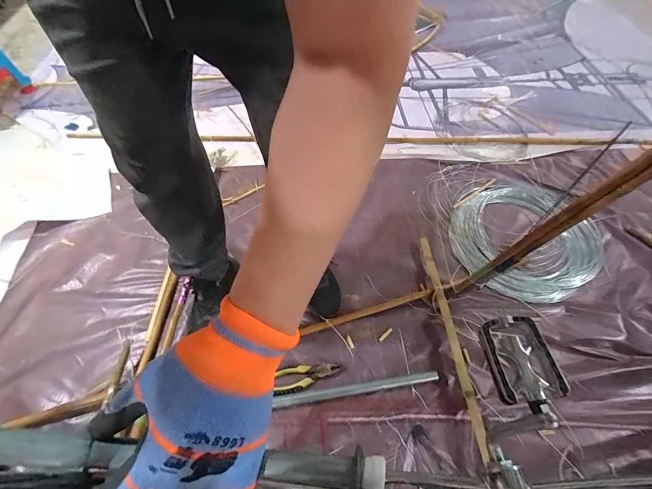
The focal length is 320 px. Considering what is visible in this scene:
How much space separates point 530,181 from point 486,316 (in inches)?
25.40

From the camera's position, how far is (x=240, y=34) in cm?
41.4

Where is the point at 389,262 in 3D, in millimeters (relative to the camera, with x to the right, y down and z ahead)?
(204, 57, 1028)

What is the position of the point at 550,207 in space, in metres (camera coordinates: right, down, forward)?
(0.821, -0.135, 1.172)

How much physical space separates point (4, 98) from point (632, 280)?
253.9cm

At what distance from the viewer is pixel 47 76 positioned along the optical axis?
1.599m

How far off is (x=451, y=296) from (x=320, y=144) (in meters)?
0.823

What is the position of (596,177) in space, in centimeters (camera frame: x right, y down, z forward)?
(110.2, -27.1, 130.4)

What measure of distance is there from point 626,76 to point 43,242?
2907 mm

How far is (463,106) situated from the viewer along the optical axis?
1.510 meters

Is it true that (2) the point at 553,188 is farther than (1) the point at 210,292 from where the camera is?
Yes

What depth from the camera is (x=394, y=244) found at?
107.1 cm

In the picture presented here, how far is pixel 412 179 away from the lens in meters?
1.234

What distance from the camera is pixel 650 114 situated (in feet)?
5.738

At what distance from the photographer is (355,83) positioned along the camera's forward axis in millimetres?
220

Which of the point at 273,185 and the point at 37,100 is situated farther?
the point at 37,100

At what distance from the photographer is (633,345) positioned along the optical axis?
36.98 inches

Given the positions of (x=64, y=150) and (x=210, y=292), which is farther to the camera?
(x=64, y=150)

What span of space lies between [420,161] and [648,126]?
1358 mm

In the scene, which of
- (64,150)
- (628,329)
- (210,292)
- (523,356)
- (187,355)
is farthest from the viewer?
(64,150)

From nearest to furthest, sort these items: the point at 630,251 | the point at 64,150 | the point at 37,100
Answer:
the point at 630,251, the point at 64,150, the point at 37,100

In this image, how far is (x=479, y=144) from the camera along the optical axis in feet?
4.474

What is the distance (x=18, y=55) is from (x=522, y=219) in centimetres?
244.6
